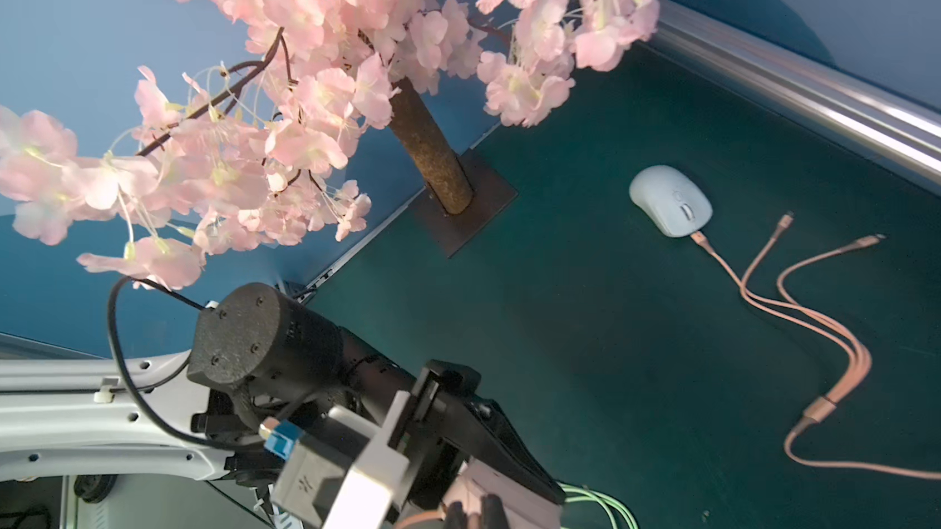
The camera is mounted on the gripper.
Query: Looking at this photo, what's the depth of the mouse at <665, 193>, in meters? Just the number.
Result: 0.464
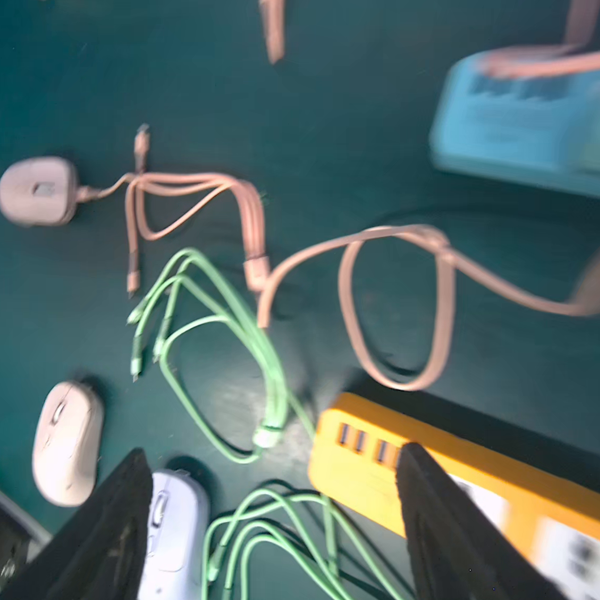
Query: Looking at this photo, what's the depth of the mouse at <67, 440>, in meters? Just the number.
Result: 0.318
